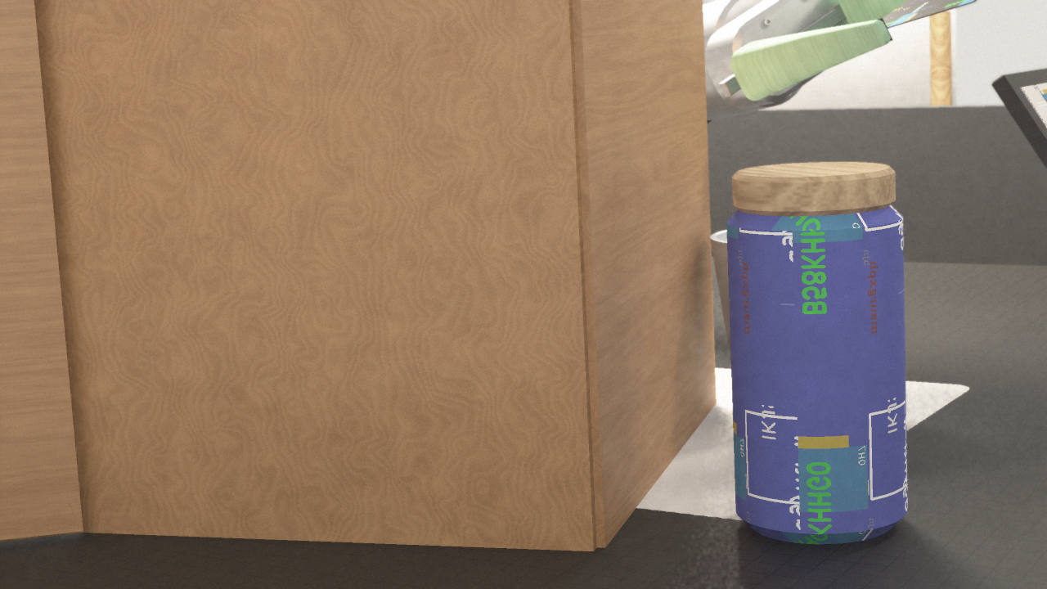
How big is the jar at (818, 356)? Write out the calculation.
Physical span ≈ 14.9 cm
Opposite edges: (812, 163), (825, 543)
Span in pixels = √((825 − 812)² + (543 − 163)²) = 380 px
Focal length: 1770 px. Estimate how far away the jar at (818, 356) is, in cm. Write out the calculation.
Depth = focal length × physical span ÷ span in pixels = 1770 × 14.9 ÷ 380 = 69.4 cm
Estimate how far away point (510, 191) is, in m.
0.684
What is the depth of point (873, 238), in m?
0.673
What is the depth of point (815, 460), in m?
0.683
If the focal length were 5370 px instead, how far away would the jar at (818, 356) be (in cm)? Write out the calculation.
Depth = focal length × physical span ÷ span in pixels = 5370 × 14.9 ÷ 380 = 210.6 cm
